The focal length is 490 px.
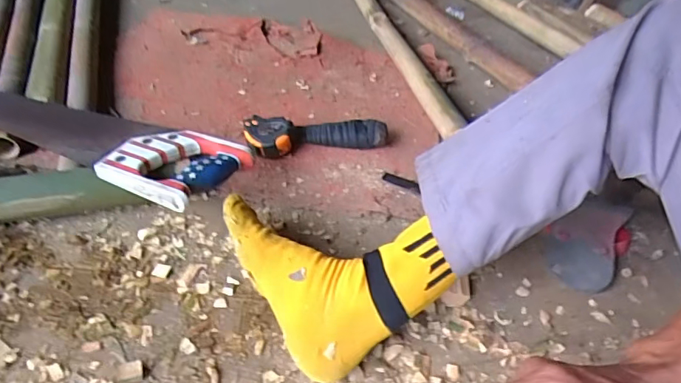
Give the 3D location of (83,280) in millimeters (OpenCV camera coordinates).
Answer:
(-276, 96, 531)

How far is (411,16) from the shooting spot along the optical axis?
102.8 centimetres

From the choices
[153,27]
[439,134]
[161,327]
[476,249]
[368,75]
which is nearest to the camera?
[476,249]

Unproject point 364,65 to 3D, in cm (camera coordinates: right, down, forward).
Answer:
(4.3, -22.7, 89.2)

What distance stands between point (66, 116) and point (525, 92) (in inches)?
21.97

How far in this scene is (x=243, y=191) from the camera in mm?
644

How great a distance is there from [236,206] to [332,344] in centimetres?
17.1

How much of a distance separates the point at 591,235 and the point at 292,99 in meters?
0.478

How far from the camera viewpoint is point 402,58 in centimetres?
87.5

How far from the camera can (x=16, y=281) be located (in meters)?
0.520

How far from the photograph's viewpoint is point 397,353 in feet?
1.647

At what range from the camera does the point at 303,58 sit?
893 mm

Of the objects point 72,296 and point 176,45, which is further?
point 176,45

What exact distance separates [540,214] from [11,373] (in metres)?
0.497

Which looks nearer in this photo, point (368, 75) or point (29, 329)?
point (29, 329)

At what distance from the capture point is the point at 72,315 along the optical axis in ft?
1.637

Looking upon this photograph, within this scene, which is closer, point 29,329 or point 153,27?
point 29,329

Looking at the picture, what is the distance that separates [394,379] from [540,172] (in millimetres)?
240

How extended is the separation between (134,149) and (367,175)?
0.976 ft

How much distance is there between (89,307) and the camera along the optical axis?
50.9 centimetres

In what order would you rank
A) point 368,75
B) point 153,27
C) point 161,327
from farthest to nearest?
point 153,27 > point 368,75 > point 161,327

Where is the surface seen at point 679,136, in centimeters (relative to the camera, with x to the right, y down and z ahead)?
(27.6, -4.5, 40.3)

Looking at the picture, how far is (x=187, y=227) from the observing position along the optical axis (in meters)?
0.598
